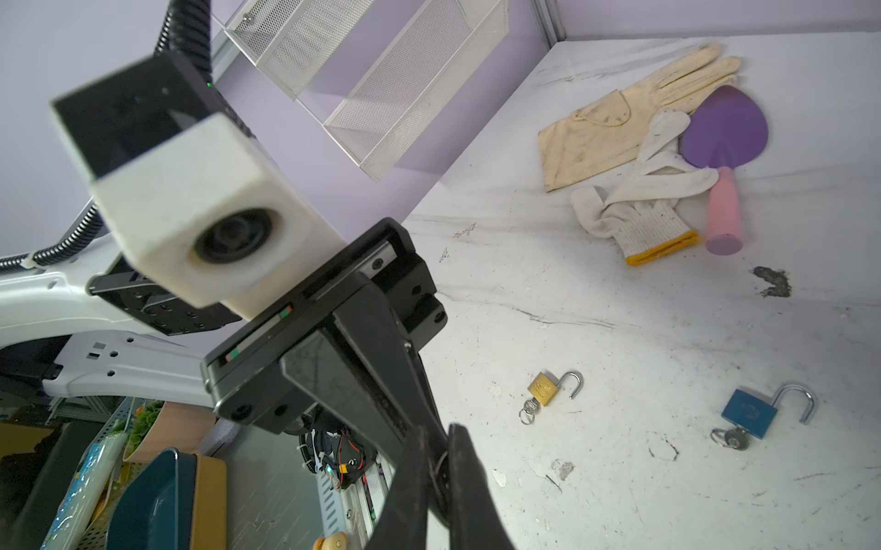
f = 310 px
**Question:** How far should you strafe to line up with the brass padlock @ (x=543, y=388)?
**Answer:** right 12.1 cm

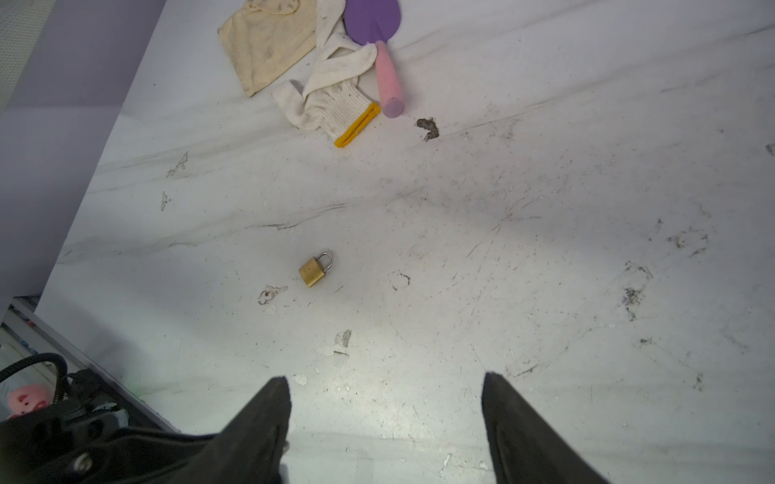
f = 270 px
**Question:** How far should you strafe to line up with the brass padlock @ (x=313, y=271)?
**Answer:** left 7.8 cm

